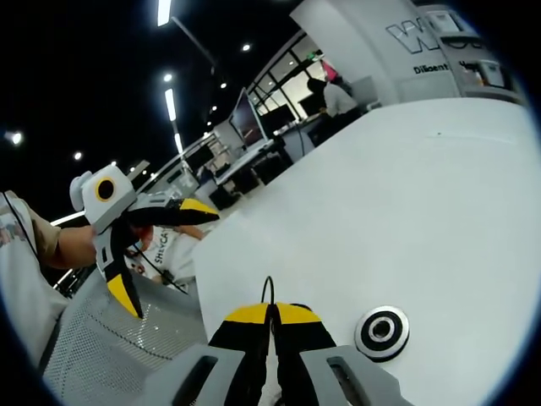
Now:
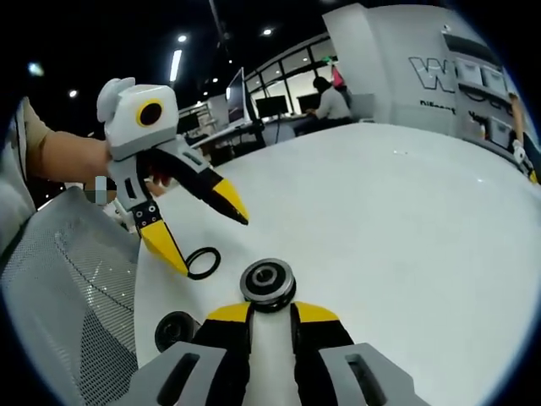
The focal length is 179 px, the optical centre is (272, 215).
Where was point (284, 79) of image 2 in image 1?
[279, 88]
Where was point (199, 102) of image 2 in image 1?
[205, 133]
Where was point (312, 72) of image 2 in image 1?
[303, 73]
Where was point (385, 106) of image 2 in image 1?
[385, 84]
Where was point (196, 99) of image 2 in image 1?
[203, 131]
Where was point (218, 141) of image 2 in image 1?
[243, 168]
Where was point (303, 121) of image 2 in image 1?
[314, 123]
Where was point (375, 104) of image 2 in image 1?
[375, 86]
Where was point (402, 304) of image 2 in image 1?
[492, 304]
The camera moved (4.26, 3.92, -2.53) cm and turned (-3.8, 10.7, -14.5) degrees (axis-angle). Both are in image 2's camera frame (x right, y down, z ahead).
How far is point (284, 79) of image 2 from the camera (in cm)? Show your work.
Match in image 1: (279, 88)
Lens distortion: too large to triangulate
Depth ≈ 324.4 cm
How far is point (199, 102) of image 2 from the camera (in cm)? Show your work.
Match in image 1: (205, 133)
Lens distortion: too large to triangulate
Depth ≈ 399.9 cm
